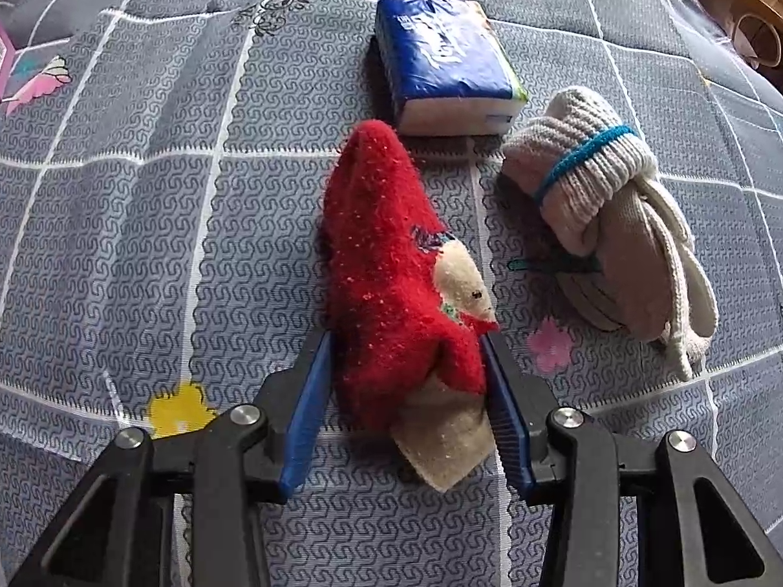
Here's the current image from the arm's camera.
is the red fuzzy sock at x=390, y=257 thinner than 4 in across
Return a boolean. True
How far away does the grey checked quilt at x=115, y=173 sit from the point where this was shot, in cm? Approximately 13.7 cm.
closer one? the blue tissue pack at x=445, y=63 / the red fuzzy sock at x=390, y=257 Pretty sure it's the red fuzzy sock.
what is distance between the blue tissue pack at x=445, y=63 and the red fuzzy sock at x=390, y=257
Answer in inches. I get 3.5 in.
